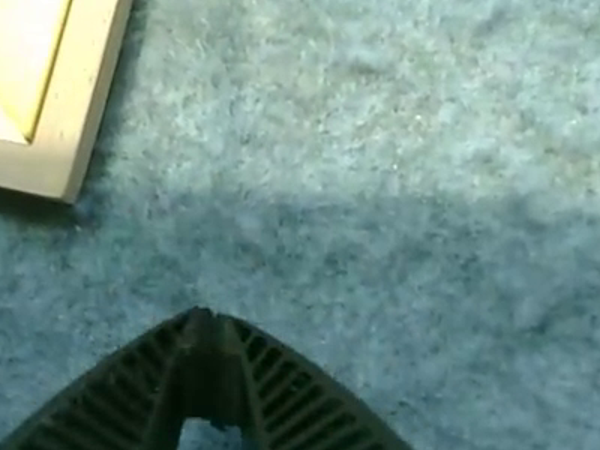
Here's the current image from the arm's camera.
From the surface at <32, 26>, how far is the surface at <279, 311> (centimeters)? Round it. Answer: 8 cm.
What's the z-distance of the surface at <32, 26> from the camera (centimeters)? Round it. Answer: 13 cm.
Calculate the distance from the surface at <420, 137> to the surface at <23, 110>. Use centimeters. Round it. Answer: 8 cm.
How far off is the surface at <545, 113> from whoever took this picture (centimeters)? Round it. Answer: 14 cm.
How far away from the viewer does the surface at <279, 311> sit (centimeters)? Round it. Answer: 14 cm.
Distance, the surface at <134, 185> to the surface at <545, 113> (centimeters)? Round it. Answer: 9 cm.
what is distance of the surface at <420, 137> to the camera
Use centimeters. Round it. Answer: 14 cm.
